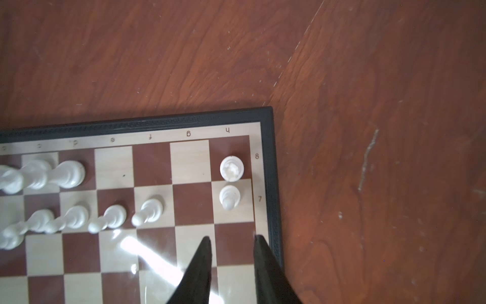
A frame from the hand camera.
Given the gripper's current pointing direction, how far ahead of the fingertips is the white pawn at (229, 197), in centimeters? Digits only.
4.1

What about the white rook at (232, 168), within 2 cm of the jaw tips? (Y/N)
N

